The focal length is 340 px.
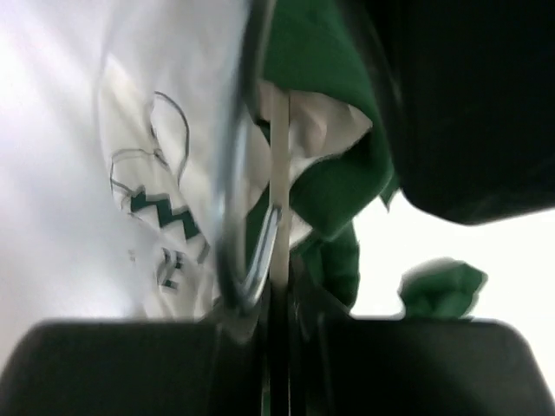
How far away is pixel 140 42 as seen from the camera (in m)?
0.25

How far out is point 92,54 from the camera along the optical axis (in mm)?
244

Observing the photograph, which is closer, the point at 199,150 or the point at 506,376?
the point at 506,376

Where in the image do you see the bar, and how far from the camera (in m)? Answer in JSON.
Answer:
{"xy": [278, 173], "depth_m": 0.117}

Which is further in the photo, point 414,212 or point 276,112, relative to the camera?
point 414,212

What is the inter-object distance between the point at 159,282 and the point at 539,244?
41.4 centimetres

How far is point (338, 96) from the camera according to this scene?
0.388 ft

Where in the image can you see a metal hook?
[254,260]

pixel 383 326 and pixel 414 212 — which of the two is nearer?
pixel 383 326

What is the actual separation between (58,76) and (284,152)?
0.21m

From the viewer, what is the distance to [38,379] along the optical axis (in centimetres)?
3.1

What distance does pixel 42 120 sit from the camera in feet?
0.77

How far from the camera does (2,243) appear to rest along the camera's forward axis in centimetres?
22.3

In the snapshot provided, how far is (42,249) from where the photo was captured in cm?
23.1

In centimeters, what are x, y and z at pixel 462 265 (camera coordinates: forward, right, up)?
(33.6, 18.0, -5.5)

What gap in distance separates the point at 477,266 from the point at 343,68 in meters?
0.32

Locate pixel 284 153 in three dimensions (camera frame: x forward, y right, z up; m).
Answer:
(0.118, 0.001, 0.019)

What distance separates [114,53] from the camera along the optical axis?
0.815ft

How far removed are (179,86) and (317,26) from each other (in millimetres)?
150
